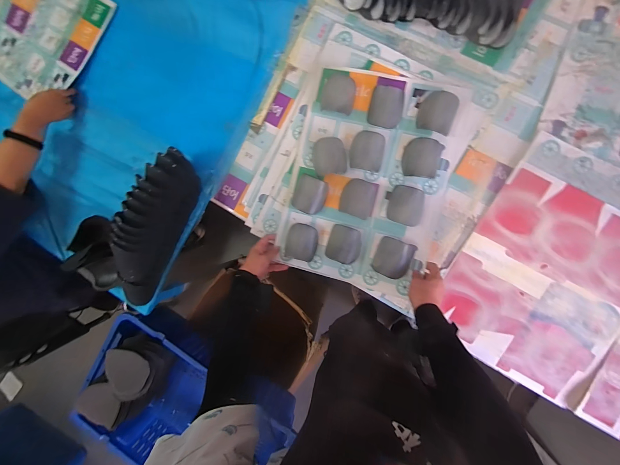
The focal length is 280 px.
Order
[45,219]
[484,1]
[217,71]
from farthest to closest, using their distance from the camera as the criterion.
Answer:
[45,219]
[217,71]
[484,1]

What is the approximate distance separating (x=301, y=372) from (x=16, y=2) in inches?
60.71

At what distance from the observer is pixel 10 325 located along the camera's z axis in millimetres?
1093

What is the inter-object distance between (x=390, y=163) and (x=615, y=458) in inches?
54.89

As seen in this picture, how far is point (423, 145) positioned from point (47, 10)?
49.32 inches

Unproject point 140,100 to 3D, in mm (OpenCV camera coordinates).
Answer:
(-498, -388, 812)

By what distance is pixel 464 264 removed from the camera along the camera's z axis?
697mm

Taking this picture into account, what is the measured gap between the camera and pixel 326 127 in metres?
0.736

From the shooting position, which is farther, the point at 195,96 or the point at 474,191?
the point at 195,96

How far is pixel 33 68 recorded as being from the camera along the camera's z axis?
0.903 m

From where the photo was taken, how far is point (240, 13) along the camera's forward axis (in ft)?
2.500

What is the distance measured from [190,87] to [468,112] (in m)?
0.747

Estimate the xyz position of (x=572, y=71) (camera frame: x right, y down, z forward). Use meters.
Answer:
(0.613, -0.377, 0.644)

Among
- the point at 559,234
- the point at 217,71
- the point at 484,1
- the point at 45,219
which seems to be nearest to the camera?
the point at 484,1

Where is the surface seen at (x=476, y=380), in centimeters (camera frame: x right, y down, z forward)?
(27.4, 24.4, 45.5)

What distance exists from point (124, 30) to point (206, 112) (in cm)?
38.0

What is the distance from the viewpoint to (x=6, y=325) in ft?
3.553

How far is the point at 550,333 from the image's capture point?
67.6cm

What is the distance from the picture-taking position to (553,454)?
3.963 ft

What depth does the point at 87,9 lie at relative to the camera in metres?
0.855

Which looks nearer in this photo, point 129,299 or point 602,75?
point 602,75

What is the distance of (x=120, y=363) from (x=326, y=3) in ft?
3.968

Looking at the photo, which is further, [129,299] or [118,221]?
[129,299]
